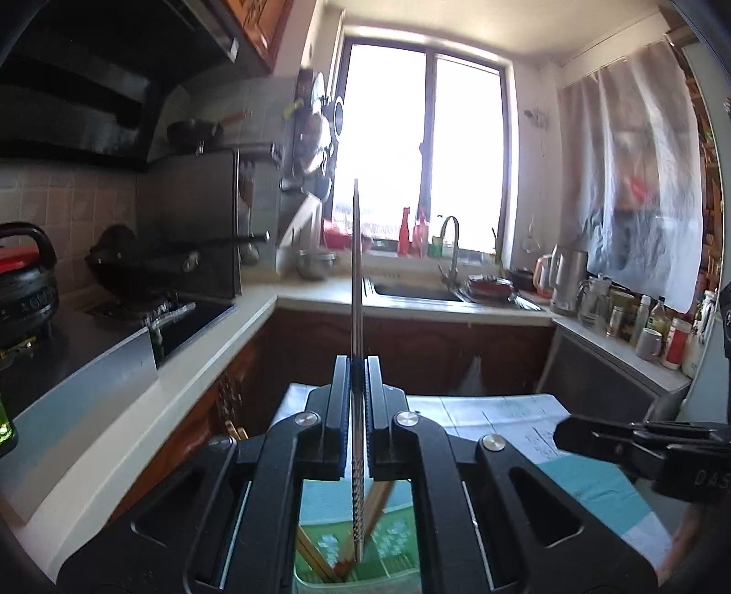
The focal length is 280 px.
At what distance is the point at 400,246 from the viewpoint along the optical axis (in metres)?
1.470

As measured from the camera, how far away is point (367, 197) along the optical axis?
1497 mm

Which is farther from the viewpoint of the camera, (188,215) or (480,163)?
(480,163)

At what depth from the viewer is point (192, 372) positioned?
460 millimetres

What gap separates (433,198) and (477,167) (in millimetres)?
350

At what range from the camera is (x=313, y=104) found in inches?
35.83

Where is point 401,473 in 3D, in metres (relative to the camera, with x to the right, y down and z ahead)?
(0.013, 0.053, 0.067)

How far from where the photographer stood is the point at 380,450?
7.1cm

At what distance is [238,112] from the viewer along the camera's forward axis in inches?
34.96

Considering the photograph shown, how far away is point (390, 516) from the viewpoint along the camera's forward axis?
0.314 m

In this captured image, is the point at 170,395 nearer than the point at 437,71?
Yes

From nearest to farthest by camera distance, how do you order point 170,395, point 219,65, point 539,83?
point 170,395
point 219,65
point 539,83

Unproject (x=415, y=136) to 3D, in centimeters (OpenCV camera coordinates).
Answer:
(33.5, -86.9, 141.8)

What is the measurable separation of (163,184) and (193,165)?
13.2 cm

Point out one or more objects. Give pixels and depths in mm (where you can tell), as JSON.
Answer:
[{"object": "bright window", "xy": [425, 150]}, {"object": "shiny metal chopstick", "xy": [356, 274]}, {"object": "stove", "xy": [150, 315], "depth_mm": 513}, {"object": "sink", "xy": [411, 293]}, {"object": "green holder", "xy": [319, 580]}]

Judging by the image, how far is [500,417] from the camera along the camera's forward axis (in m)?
0.575

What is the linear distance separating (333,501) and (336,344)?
0.617 metres

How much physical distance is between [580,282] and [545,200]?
24.22 inches
